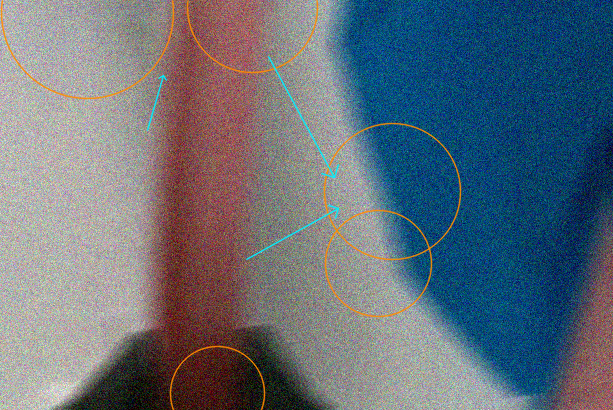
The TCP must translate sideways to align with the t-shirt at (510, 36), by 11.3 cm right.
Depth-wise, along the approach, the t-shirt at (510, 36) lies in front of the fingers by 16.2 cm.
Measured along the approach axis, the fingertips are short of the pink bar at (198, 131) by 0.7 cm.
